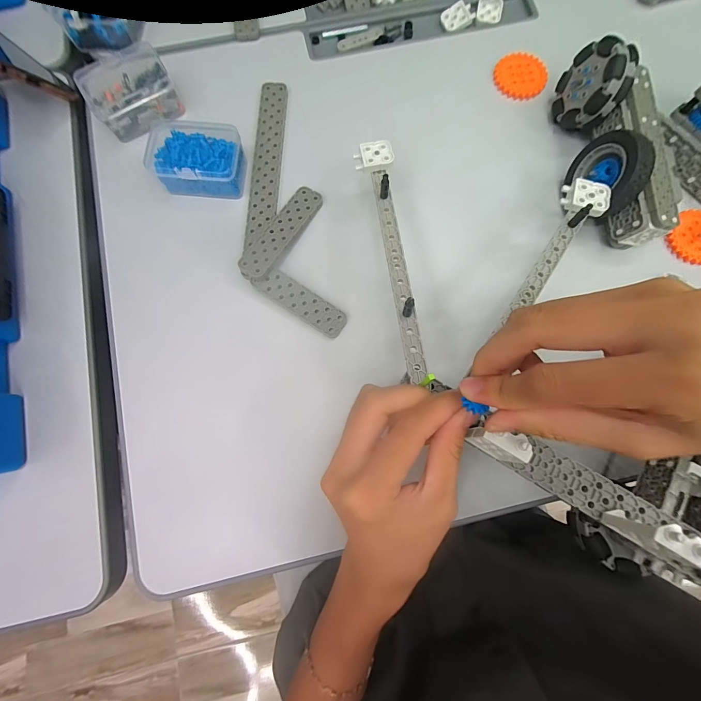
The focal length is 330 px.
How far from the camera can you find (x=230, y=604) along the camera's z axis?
0.77 metres

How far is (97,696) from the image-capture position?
74.1 cm

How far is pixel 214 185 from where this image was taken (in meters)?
0.29

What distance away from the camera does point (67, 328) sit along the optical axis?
32.1cm

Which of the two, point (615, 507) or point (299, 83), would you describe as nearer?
point (615, 507)

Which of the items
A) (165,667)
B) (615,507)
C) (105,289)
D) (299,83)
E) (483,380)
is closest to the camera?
(483,380)

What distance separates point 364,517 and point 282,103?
36.4 cm

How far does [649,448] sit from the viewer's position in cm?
13.3

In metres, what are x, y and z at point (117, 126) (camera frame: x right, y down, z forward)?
(-0.216, -0.208, 0.304)

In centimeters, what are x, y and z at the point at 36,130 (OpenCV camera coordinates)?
(-31.6, -22.2, 33.0)

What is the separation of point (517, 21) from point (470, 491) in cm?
47.0

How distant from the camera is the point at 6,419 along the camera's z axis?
25.5 centimetres

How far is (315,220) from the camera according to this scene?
0.970 feet

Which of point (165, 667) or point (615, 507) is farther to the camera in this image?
point (165, 667)

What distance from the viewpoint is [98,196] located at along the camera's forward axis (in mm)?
308

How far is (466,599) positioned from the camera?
32.2 cm

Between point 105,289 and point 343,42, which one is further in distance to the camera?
point 343,42

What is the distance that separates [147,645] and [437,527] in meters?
0.98

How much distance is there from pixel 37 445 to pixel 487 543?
423 mm

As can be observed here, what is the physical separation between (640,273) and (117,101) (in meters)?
0.50

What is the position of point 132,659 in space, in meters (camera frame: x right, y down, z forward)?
(-0.503, 0.714, 0.758)

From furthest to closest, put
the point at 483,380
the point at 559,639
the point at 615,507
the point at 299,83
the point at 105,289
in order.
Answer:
1. the point at 299,83
2. the point at 105,289
3. the point at 559,639
4. the point at 615,507
5. the point at 483,380

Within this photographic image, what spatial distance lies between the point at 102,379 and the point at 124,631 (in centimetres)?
86.3
